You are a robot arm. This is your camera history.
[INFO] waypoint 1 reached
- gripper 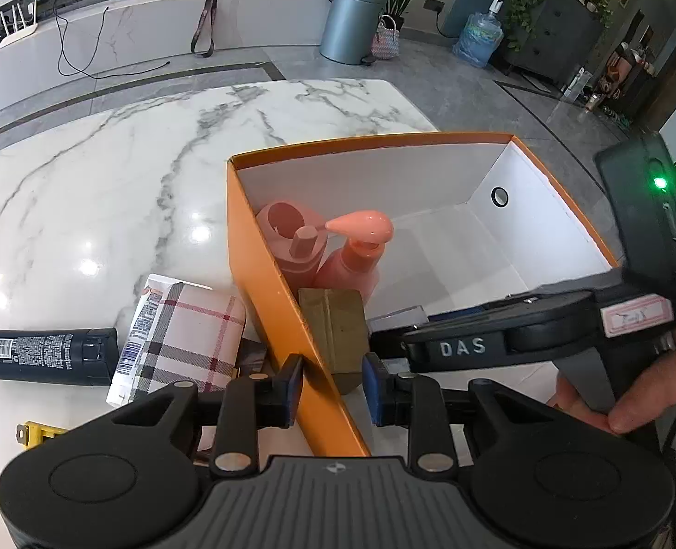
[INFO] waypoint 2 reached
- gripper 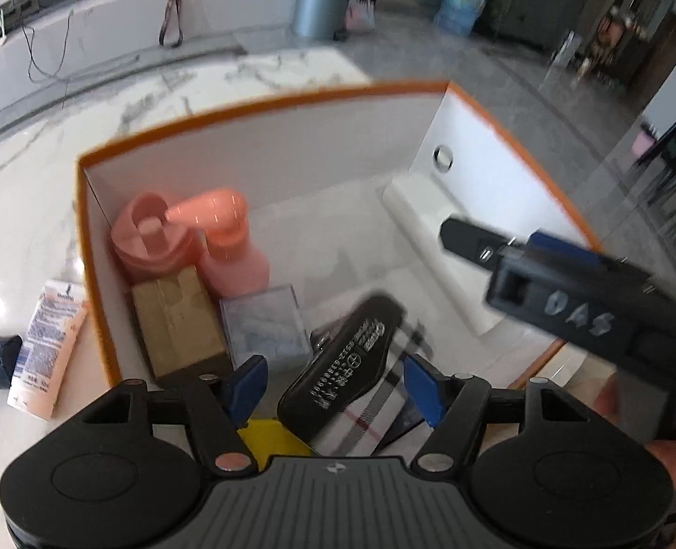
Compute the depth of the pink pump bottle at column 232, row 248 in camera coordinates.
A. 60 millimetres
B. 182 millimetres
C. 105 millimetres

B

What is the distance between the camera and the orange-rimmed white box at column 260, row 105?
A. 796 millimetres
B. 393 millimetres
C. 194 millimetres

C

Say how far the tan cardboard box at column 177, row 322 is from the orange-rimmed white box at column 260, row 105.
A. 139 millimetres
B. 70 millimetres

A

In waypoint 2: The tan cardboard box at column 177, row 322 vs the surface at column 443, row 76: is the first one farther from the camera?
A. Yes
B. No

B

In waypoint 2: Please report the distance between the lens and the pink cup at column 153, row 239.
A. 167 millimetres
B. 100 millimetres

A

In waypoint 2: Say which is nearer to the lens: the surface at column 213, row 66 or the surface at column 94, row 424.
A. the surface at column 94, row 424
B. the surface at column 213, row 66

A

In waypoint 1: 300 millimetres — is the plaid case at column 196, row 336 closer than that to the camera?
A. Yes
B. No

A

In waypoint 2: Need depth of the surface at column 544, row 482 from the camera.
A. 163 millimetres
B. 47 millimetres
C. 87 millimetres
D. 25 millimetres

B

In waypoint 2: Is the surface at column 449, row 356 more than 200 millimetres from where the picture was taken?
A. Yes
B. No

A

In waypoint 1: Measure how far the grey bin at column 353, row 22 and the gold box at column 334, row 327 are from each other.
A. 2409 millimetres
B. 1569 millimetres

B

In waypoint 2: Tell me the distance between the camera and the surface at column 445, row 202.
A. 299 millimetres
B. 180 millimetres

A

